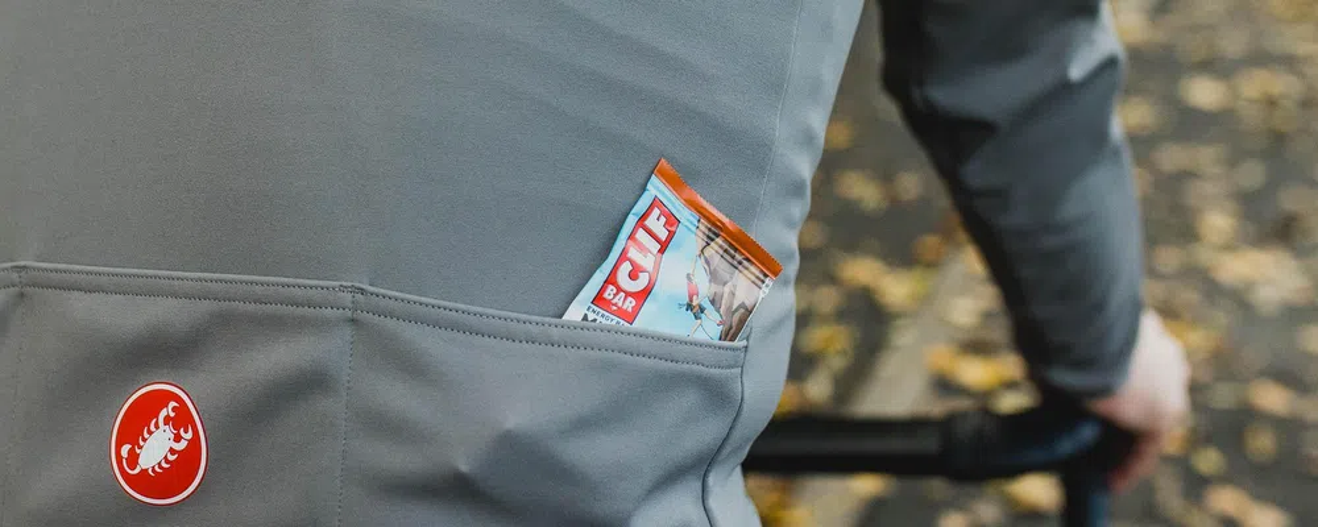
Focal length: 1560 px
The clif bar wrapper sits 25.5 in from the camera.
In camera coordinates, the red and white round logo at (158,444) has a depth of 24.3 in.
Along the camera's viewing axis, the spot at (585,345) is 24.4 in out.
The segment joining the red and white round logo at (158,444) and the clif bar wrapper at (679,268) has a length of 8.7 in.
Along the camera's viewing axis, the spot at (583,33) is 24.2 in out.
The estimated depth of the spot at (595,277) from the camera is 24.7 in.
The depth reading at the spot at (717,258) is 25.8 in.
